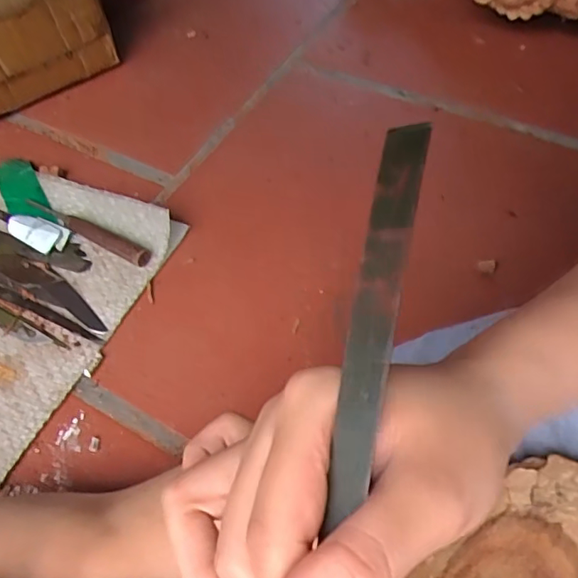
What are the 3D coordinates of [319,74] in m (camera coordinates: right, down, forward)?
(0.042, -0.297, 0.747)

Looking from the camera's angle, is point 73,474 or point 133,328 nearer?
point 73,474

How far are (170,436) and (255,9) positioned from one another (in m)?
0.694

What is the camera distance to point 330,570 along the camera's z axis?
130 mm

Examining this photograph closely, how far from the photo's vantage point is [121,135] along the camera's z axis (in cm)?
77.0

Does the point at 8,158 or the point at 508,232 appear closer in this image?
the point at 508,232

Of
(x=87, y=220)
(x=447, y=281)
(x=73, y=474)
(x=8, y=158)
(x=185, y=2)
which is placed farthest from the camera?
(x=185, y=2)

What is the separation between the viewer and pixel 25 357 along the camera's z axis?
0.509 m

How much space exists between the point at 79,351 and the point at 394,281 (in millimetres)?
425

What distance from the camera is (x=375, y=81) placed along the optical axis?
2.394 ft

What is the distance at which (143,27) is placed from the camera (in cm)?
83.2

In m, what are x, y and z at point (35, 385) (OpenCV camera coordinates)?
(-0.233, 0.089, 0.491)

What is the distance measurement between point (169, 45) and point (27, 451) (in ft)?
2.035

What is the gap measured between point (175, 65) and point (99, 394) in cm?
52.1

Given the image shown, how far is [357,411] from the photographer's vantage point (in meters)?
0.153

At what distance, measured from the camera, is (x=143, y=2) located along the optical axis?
83.4 centimetres

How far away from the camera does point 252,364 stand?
1.590 feet

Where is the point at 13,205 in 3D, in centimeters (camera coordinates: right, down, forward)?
(-32.4, -9.9, 63.1)

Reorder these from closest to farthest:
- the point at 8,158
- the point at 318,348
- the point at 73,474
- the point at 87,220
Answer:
1. the point at 73,474
2. the point at 318,348
3. the point at 87,220
4. the point at 8,158

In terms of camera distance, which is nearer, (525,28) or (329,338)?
(329,338)

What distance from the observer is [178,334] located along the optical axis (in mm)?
511

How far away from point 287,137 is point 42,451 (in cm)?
45.1

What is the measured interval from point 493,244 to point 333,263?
165 millimetres
